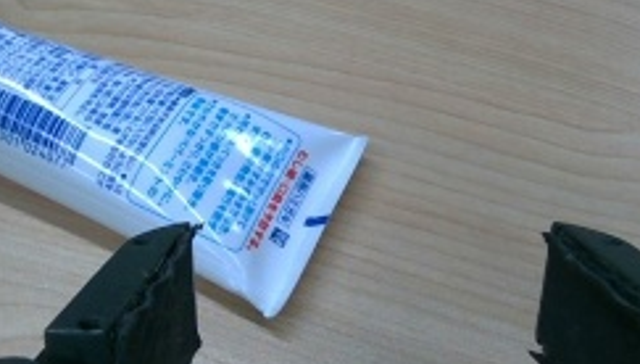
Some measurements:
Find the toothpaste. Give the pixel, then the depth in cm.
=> [93, 127], 14.8 cm
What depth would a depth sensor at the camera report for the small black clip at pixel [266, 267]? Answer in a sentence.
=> I don't see a small black clip.
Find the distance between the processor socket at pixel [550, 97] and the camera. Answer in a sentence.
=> I can't see the processor socket here.
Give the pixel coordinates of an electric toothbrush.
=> There isn't an electric toothbrush in this view.
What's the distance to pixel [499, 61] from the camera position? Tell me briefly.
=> About 20.0 cm.
